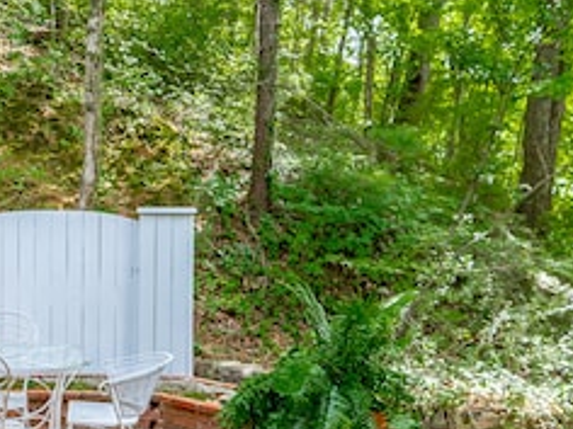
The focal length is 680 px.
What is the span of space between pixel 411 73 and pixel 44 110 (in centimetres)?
567

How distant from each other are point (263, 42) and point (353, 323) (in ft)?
12.3

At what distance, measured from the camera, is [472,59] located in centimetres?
675

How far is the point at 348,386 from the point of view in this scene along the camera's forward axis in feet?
12.6

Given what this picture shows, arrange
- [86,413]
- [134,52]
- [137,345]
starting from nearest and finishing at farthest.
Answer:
[86,413], [137,345], [134,52]

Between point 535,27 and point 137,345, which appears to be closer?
point 137,345

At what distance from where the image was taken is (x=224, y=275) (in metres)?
6.99

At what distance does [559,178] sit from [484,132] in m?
2.85

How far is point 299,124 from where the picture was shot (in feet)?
32.2

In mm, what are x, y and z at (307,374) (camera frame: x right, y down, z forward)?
(78, 871, 3782)

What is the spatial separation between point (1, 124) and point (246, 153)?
3322 millimetres

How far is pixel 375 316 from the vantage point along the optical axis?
13.3 feet

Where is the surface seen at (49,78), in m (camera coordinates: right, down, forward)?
(-3.29, -1.89, 9.02)

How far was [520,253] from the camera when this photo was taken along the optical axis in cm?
748

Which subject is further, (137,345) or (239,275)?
(239,275)

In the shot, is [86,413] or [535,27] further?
[535,27]

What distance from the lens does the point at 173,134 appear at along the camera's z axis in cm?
879

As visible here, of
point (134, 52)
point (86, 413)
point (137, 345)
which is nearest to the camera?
point (86, 413)

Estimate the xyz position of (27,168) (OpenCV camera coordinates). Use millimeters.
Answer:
(-3228, -581, 8036)

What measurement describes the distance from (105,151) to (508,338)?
16.6 ft

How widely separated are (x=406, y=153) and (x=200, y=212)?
2.90m

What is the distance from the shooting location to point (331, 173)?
26.2 feet

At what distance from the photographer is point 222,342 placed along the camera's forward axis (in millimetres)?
6382
